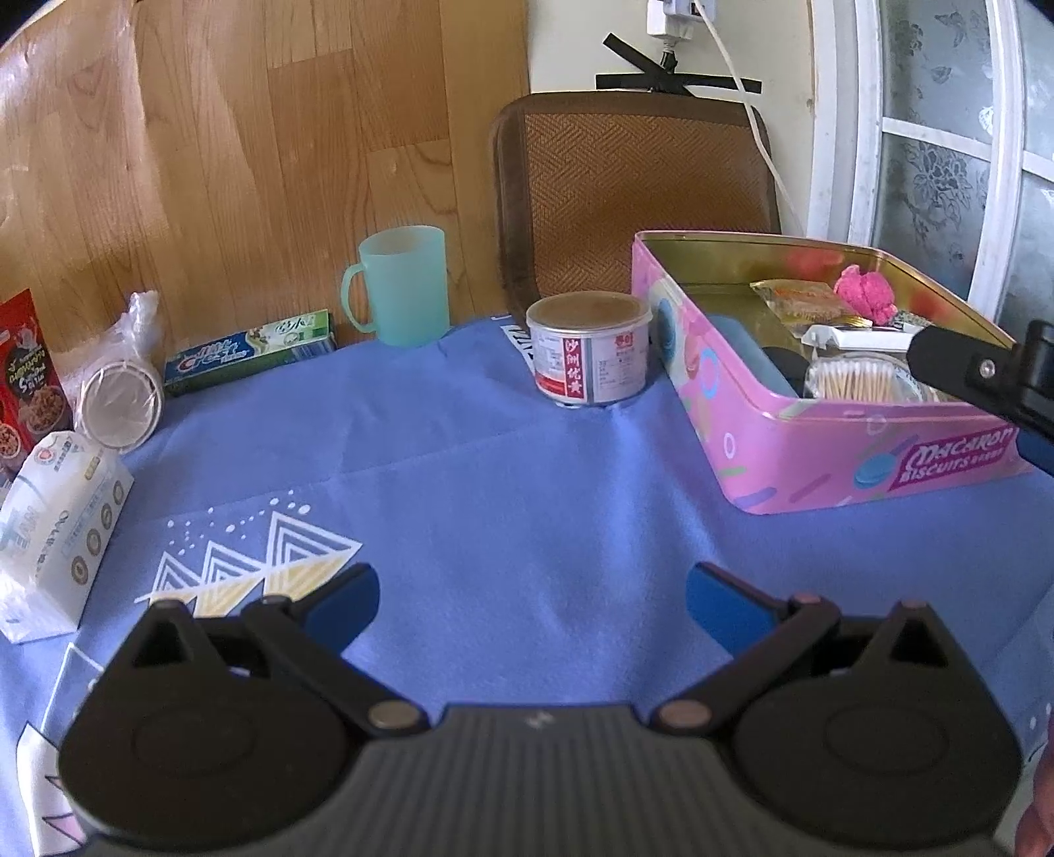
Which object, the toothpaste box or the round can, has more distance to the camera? My answer is the toothpaste box.
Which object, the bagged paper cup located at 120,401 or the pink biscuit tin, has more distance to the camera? My answer is the bagged paper cup.
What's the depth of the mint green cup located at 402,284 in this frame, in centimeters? Approximately 41.4 cm.
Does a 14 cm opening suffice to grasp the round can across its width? yes
